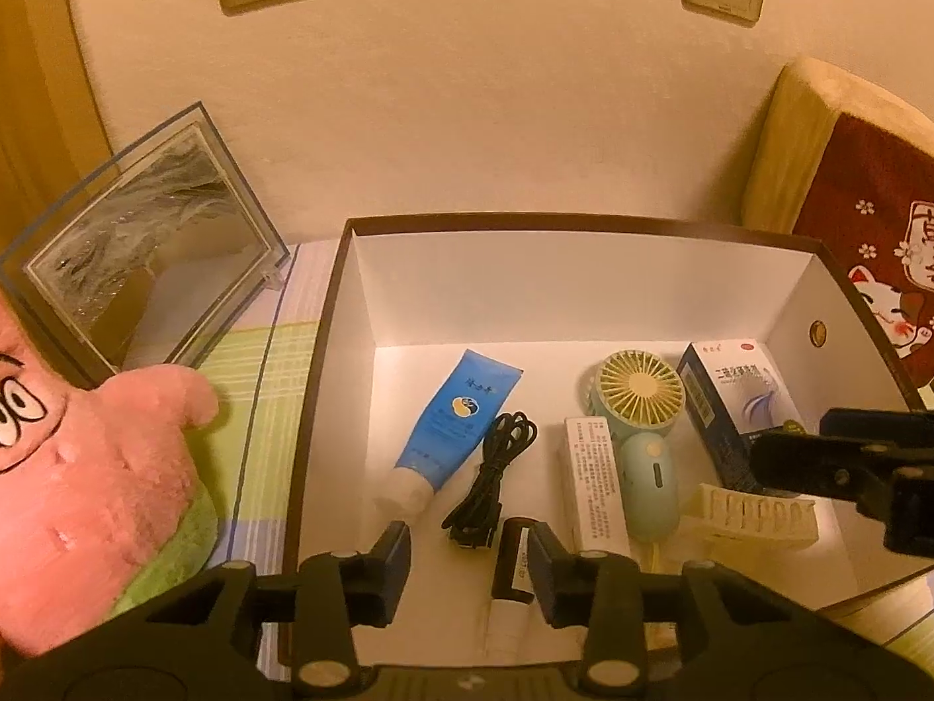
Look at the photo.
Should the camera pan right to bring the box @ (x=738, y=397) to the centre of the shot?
yes
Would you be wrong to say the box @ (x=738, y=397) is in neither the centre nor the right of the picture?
yes
